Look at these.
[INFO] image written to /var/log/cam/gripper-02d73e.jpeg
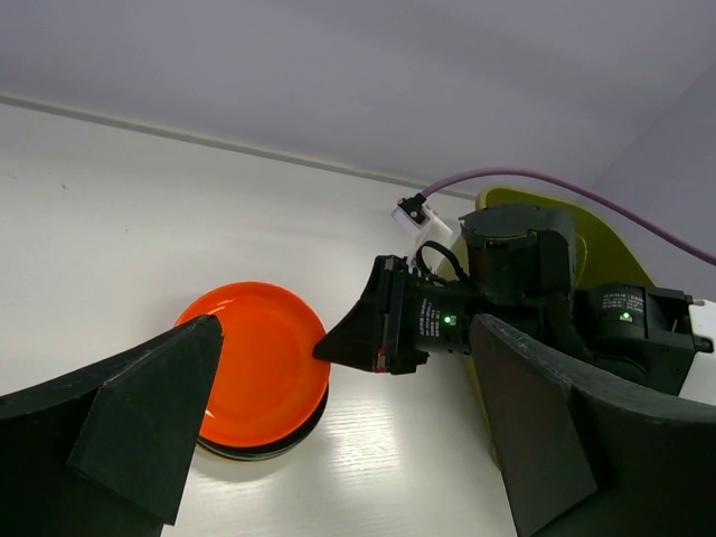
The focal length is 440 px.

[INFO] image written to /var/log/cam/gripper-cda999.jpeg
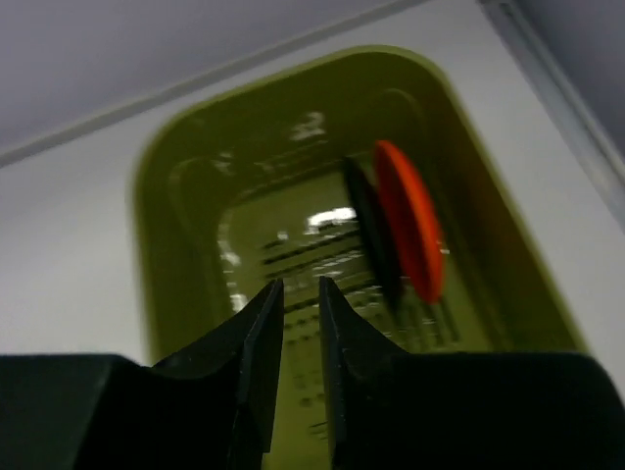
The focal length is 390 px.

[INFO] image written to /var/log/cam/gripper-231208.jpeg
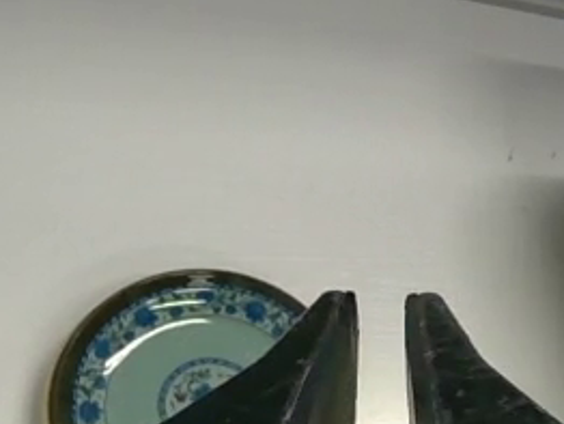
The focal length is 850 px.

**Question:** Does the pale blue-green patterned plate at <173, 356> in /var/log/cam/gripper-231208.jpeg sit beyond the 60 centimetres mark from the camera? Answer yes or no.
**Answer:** No

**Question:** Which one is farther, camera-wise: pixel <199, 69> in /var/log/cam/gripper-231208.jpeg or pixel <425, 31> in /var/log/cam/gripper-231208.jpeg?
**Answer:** Pixel <425, 31> in /var/log/cam/gripper-231208.jpeg

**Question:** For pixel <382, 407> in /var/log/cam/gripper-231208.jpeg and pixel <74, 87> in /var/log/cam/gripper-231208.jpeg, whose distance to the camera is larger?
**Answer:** Pixel <74, 87> in /var/log/cam/gripper-231208.jpeg

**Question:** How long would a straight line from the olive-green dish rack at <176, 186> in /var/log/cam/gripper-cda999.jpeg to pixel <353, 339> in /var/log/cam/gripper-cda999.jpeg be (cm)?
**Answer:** 31.3 centimetres

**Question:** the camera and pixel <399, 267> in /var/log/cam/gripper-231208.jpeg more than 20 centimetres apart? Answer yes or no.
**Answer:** Yes

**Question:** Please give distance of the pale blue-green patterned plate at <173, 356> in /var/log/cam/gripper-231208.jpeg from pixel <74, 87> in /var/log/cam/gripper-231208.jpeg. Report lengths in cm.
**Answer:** 20.4 centimetres

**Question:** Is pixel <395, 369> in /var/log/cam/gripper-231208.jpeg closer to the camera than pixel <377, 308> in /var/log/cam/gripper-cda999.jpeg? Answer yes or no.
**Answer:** No

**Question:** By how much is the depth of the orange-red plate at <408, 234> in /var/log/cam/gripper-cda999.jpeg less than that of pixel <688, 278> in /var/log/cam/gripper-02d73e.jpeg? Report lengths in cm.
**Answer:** 46.2 centimetres

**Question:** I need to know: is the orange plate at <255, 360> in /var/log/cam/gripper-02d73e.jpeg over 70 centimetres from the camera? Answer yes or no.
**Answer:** No

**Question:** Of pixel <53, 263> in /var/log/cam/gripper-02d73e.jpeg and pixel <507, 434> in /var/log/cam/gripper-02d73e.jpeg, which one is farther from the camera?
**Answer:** Pixel <53, 263> in /var/log/cam/gripper-02d73e.jpeg

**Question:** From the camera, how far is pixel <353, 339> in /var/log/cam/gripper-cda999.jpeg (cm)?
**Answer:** 8.8 centimetres

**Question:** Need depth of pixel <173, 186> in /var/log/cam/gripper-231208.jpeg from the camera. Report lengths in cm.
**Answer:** 53.7 centimetres

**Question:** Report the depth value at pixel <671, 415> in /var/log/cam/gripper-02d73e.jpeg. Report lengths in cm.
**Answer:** 6.1 centimetres

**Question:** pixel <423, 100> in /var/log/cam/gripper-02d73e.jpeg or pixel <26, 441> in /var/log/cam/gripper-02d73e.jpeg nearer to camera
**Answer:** Pixel <26, 441> in /var/log/cam/gripper-02d73e.jpeg

